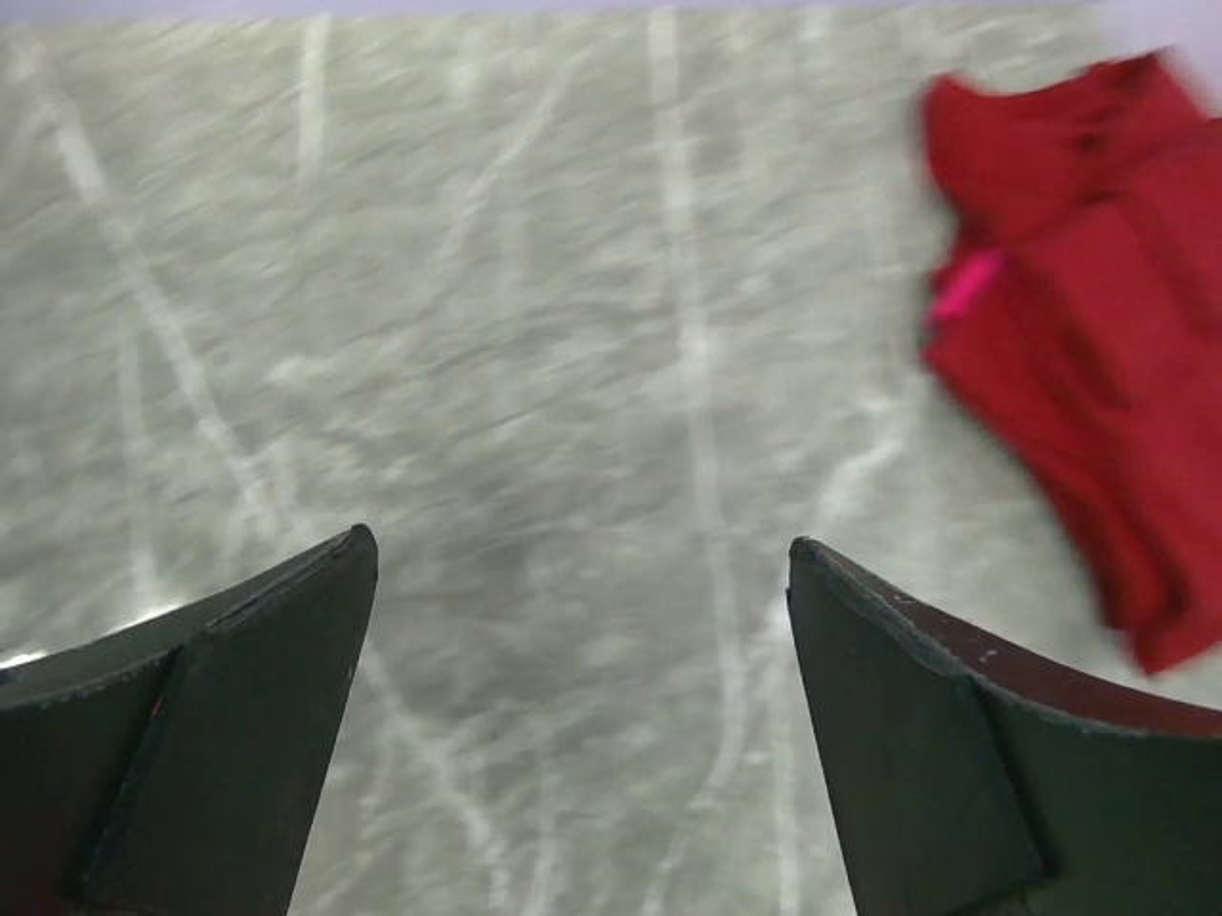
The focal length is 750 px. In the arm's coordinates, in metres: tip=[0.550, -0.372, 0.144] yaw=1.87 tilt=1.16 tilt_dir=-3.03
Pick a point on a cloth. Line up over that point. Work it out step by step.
Cloth: at (1075, 319)
Spot straight below the gripper: (452, 589)
Gap right in the image ≈ 0.252 m
Gap up in the image ≈ 0.121 m
Image right, in the arm's axes = (cos(yaw), sin(yaw)) = (cos(1.87), sin(1.87)) = (-0.295, 0.956)
Image up, in the arm's axes = (-sin(yaw), cos(yaw)) = (-0.956, -0.295)
Move = gap right * image right + gap up * image up = 0.252 * (-0.295, 0.956) + 0.121 * (-0.956, -0.295) = (-0.190, 0.205) m
New position = tip + move = (0.550, -0.372) + (-0.190, 0.205) = (0.360, -0.167) m
Distance to move = sqrt((-0.190)^2 + 0.205^2) = 0.280 m
Lined up already (within 0.02 m)? 0.280 >= 0.02, so no
